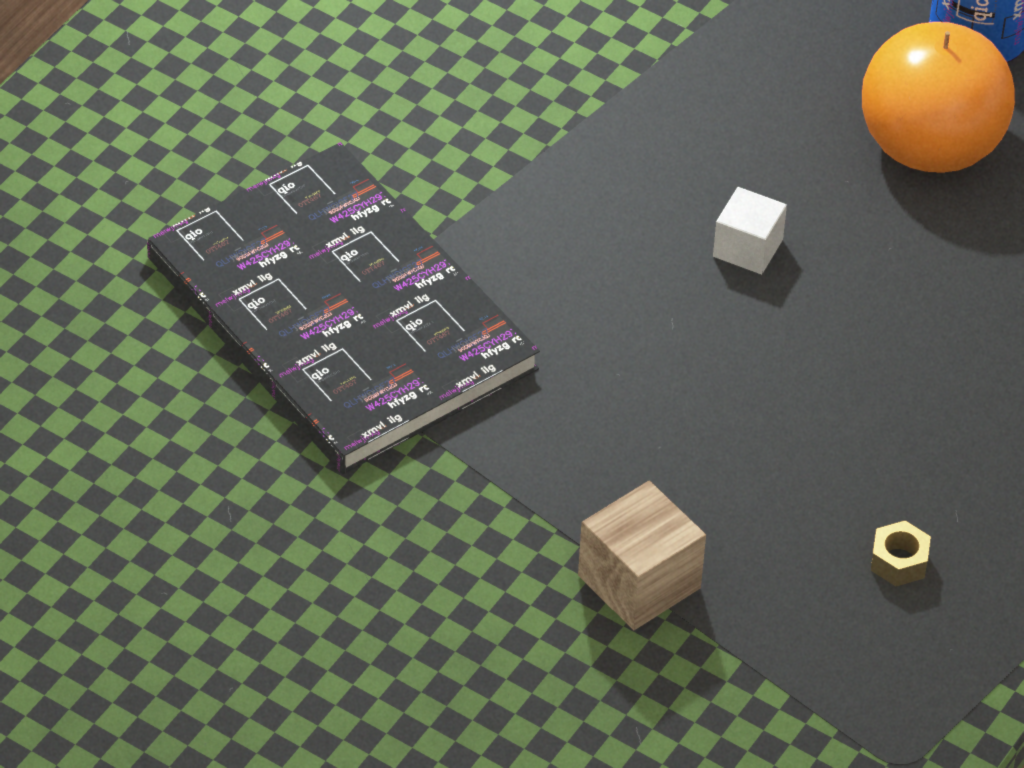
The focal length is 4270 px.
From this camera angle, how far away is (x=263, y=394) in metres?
2.08

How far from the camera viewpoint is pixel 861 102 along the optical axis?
222.1 centimetres

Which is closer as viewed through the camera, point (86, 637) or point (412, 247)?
point (86, 637)

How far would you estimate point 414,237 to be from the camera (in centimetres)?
213.1

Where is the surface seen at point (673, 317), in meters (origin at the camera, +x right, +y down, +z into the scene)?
(0.080, -0.033, 2.120)

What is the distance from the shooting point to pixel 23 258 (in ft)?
7.00

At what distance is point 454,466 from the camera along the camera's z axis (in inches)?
80.90

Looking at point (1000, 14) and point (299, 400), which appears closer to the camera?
point (299, 400)

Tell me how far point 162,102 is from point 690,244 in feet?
0.94

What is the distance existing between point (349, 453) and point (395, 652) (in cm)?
11.1

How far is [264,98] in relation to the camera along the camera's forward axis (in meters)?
2.21

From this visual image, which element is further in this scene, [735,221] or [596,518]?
[735,221]

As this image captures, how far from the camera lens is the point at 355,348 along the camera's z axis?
81.99 inches

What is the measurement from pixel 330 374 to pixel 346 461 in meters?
0.05

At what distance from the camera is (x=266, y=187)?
2150 millimetres

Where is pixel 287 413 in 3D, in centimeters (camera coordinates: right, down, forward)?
(-10.9, 1.4, 207.3)

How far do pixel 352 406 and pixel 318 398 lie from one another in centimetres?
1.7
